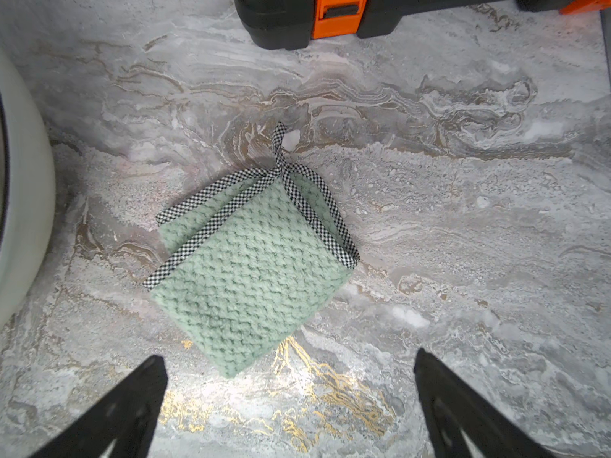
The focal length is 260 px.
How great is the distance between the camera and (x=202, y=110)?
0.22m

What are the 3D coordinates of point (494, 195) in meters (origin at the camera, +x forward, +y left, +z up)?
(0.235, -0.167, 0.028)

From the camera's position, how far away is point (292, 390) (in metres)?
0.22

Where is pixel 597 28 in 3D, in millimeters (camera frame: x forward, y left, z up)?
(245, -266, 170)

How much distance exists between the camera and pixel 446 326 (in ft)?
0.75

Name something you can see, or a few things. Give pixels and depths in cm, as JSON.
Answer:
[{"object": "pan", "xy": [28, 179], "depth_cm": 15.4}, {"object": "cloth", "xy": [250, 269], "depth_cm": 20.7}, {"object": "bench", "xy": [454, 238], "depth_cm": 23.2}]

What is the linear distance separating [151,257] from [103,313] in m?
0.06

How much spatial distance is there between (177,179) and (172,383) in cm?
16.3

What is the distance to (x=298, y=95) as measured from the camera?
0.23 meters

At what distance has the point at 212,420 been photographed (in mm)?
215

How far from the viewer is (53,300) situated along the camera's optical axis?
209mm

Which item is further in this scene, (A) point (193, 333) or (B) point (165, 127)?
(B) point (165, 127)

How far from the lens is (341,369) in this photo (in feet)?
0.73

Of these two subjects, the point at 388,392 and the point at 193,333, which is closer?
the point at 193,333

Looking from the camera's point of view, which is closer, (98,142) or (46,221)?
(46,221)

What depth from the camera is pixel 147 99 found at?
0.724 feet

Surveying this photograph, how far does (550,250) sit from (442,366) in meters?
0.23

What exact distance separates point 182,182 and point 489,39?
30.2 centimetres
